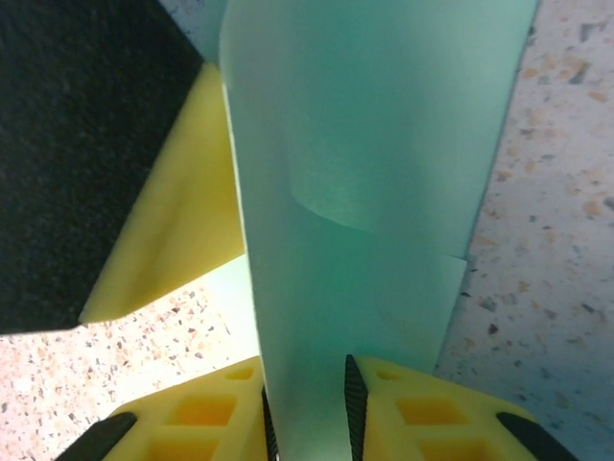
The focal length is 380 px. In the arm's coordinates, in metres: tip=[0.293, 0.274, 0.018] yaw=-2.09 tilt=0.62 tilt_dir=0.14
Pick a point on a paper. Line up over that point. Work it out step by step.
Paper: pixel (355, 192)
Spot straight below the gripper: (313, 374)
Offset right in the image ≈ 0.010 m
Offset up in the image ≈ 0.045 m
Image right, in the arm's axes = (cos(yaw), sin(yaw)) = (cos(-2.09), sin(-2.09)) = (-0.496, -0.868)
Image up, in the arm's axes = (-sin(yaw), cos(yaw)) = (0.868, -0.496)
Move = offset right * image right + offset up * image up = 0.010 * (-0.496, -0.868) + 0.045 * (0.868, -0.496) = (0.034, -0.031) m
Target = tip + move = (0.293, 0.274) + (0.034, -0.031) = (0.327, 0.243) m
Distance to move = sqrt(0.034^2 + (-0.031)^2) = 0.046 m
Already lined up (within 0.02 m)? 0.046 >= 0.02, so no
